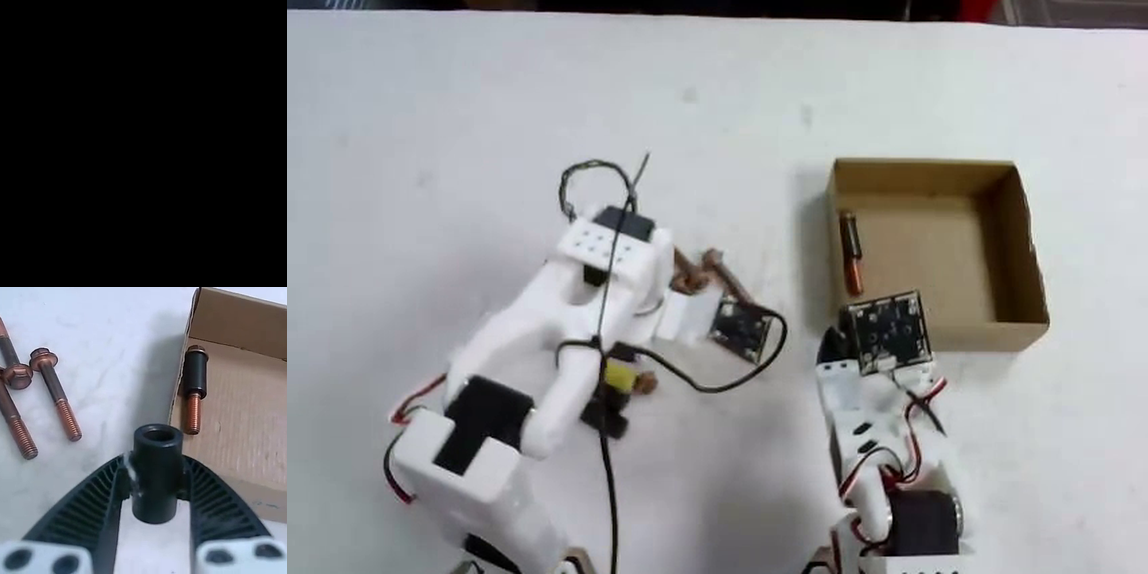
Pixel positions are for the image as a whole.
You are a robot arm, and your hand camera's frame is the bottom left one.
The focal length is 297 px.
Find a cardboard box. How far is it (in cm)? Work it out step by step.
Pixel: (279, 320)
Edges: (276, 304), (276, 520)
Size in pixels = 520 - 304 = 216 px
Real size ≈ 15.9 cm
Depth = focal length × real size / size in pixels = 297 × 15.9 / 216 = 21.9 cm
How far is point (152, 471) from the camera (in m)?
0.11
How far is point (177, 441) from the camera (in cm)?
11.4
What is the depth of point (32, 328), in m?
0.26
